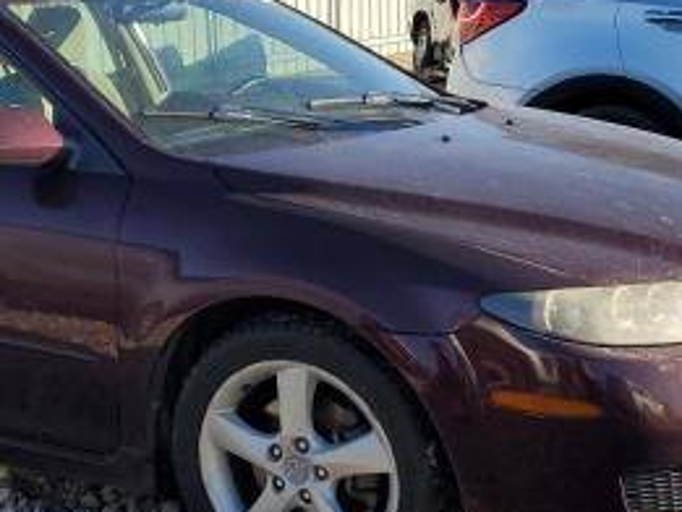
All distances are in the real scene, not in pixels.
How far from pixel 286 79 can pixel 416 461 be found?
1516 mm

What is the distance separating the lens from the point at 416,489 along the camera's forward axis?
3.11m

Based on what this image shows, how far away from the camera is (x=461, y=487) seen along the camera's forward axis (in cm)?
309

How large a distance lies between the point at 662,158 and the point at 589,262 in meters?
1.00

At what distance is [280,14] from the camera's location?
473cm

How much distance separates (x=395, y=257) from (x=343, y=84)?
1.32m

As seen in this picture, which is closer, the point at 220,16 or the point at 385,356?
the point at 385,356

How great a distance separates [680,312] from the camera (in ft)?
10.1

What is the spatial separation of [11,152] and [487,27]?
3.68m

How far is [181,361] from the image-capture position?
11.3 feet

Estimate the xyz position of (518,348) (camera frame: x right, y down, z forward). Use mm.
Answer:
(381, 201, 2992)

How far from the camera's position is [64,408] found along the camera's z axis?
356cm

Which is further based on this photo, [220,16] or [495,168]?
[220,16]

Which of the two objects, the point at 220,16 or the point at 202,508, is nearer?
the point at 202,508

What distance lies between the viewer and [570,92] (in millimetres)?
6480

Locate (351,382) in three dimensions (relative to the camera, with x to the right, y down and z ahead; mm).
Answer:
(24, 289, 3142)

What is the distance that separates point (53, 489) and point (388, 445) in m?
1.36

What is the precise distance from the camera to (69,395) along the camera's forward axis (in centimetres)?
353

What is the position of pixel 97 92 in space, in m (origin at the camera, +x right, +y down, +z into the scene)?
(-0.64, -0.43, 3.67)

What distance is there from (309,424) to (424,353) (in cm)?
37

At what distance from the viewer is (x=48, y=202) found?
3.53 meters
